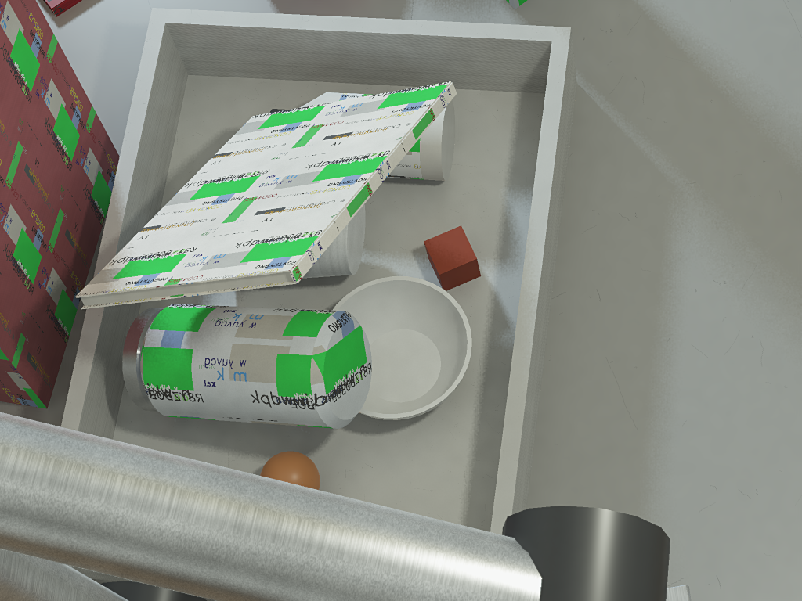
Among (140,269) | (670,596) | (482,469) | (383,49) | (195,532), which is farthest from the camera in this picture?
(383,49)

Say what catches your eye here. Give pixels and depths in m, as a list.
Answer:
- bowl (410, 344): 1.401 m
- cube (452, 258): 1.398 m

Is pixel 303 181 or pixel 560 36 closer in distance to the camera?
pixel 303 181

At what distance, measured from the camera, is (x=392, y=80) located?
1.49 m

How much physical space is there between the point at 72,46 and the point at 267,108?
167 millimetres

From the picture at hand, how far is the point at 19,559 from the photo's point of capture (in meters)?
1.04

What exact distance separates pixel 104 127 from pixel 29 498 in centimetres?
72.1

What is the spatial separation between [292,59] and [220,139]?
7.9 centimetres

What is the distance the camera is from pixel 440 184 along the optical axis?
1455 mm

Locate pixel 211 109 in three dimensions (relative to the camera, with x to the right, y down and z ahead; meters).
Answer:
(-0.140, -0.140, 1.506)

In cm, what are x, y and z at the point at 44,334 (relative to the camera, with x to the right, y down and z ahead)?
(-24.4, 2.3, 140.0)

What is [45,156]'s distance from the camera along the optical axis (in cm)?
135.7

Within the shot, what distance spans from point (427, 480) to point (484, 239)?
18.2 cm

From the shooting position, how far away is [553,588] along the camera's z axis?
0.84 m

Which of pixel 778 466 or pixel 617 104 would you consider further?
pixel 617 104

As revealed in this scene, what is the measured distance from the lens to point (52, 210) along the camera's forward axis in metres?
1.38

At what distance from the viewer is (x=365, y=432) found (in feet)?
4.54

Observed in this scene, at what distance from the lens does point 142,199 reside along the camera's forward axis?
4.707 feet
